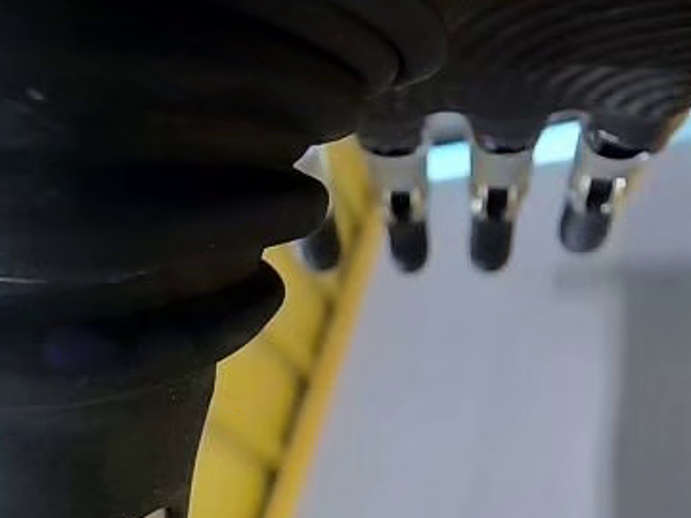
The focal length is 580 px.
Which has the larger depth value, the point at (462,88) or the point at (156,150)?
The point at (462,88).
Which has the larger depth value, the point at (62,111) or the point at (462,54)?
The point at (462,54).
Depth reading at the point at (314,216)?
2.9 inches.
